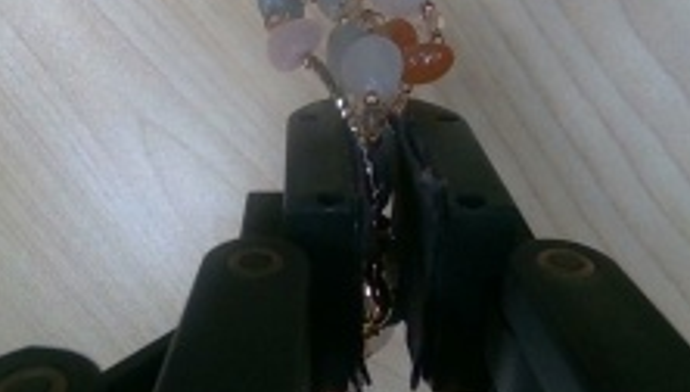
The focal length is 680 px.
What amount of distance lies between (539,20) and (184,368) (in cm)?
13.7

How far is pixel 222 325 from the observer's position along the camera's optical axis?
66 mm

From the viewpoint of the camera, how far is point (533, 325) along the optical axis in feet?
0.229

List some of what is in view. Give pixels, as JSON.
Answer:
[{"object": "beaded bracelet", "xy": [352, 42]}]

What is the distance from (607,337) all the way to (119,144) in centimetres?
13.4

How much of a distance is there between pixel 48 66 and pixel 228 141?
4.9 centimetres

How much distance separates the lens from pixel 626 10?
0.549 ft

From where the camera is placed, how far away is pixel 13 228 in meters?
0.171

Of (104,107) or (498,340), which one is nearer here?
(498,340)

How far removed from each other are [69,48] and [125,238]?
0.050 metres

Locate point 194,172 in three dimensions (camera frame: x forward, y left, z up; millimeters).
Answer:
(171, 39, 6)

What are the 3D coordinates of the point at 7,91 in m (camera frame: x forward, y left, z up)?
(0.164, 0.085, 0.026)

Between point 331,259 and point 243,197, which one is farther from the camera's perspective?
point 243,197

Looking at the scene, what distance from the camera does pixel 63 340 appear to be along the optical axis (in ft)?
0.586

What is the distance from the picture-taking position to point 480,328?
8.4 centimetres

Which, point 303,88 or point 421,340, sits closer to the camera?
point 421,340

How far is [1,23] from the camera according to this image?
0.160 metres

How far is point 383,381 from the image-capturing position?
0.186m
